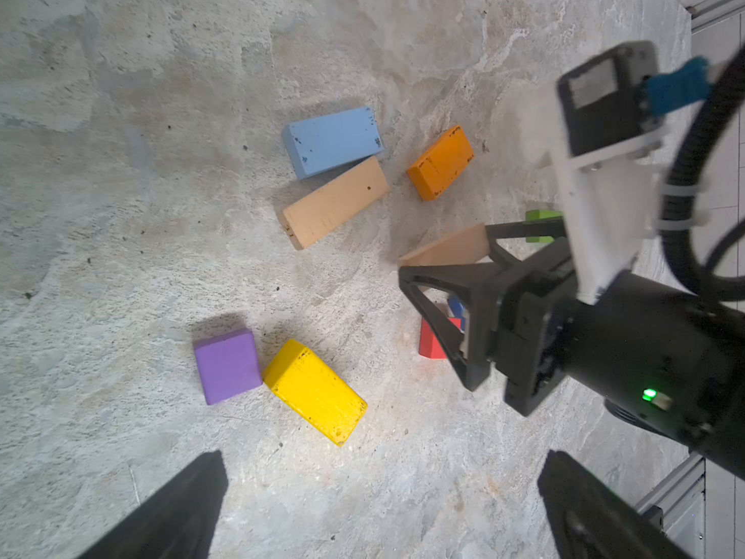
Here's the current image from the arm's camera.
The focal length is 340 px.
<question>If the orange brick seen at (432,173) were shoved straight away from the yellow brick seen at (304,382), which way would it slide in the camera's view, left or right?</question>
<answer>Right</answer>
<question>From the viewpoint of someone looking back toward the camera, is the red cube seen at (429,350) right of the purple cube seen at (226,354)?</question>
<answer>No</answer>
<question>If pixels are streamed from the bottom row upward, does the red cube seen at (429,350) arrive after the light-blue brick seen at (327,141)?</question>
<answer>No</answer>
<question>As the camera sees it, on which side, left or right, is the yellow brick seen at (304,382) free to be touched without a sideways swipe also catching the red cube seen at (429,350)?</question>
<answer>Left</answer>
